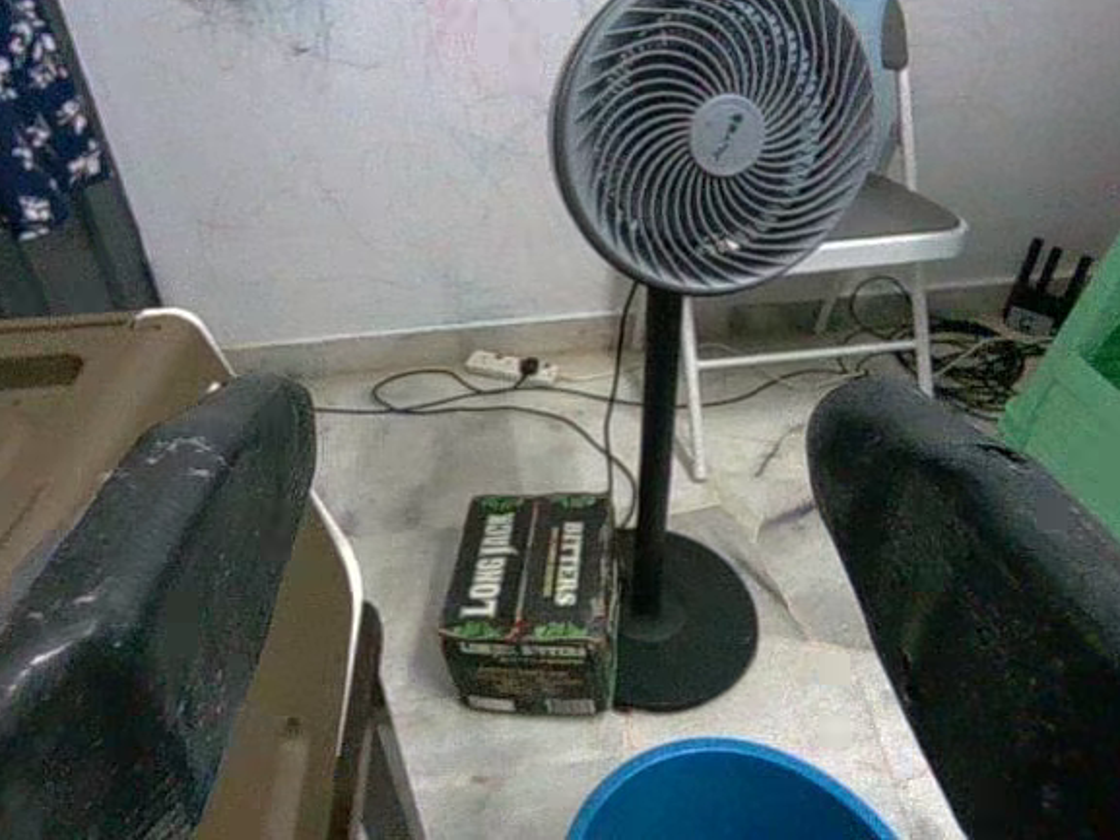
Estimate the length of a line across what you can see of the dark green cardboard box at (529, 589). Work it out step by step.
True size ≈ 25.2 cm
Edge pixels: (529, 497), (529, 712)
Apparent size = 712 - 497 = 215 px
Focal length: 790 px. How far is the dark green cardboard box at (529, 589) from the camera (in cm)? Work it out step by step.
Depth = focal length · true size / apparent size = 790 · 25.2 / 215 = 92.6 cm
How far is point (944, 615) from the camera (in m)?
0.073
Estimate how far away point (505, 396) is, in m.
1.419
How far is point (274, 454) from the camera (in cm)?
8.6
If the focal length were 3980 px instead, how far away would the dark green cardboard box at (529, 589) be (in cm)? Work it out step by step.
Depth = focal length · true size / apparent size = 3980 · 25.2 / 215 = 466.5 cm
